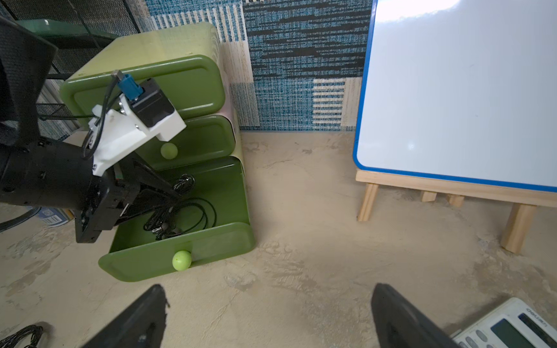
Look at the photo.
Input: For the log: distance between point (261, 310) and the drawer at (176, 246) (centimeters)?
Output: 13.3 centimetres
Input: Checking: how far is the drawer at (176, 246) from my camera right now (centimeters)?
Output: 28.2 centimetres
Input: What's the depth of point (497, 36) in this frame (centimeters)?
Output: 22.9 centimetres
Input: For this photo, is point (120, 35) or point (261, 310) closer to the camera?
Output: Point (261, 310)
